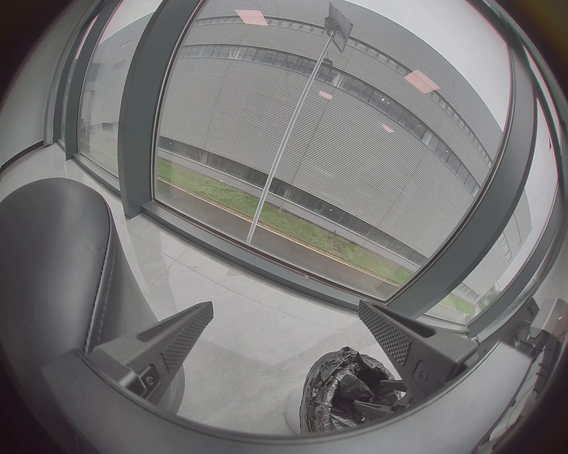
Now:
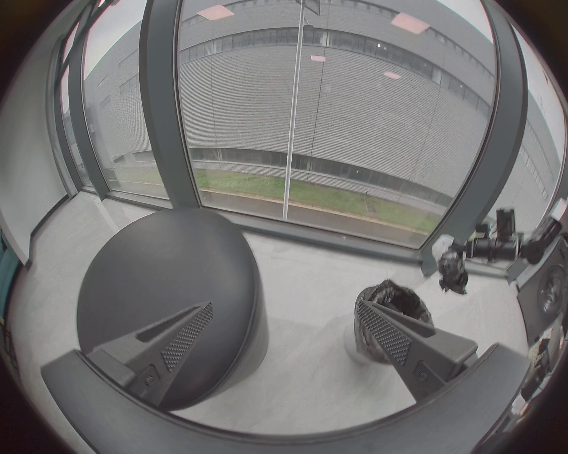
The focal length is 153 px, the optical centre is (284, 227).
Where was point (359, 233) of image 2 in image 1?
[326, 277]
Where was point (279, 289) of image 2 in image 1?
[213, 328]
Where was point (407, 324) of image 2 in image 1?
on the gripper
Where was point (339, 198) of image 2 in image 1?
[311, 232]
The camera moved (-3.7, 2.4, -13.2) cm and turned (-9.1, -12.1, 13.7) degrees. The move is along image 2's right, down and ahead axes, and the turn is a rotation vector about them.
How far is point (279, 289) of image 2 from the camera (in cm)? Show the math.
Match in image 1: (213, 328)
Lens distortion: too large to triangulate
Depth ≈ 60.2 cm
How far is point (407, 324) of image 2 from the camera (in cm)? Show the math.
Match in image 1: it moves with the camera, so can't triangulate
Depth ≈ 5.4 cm
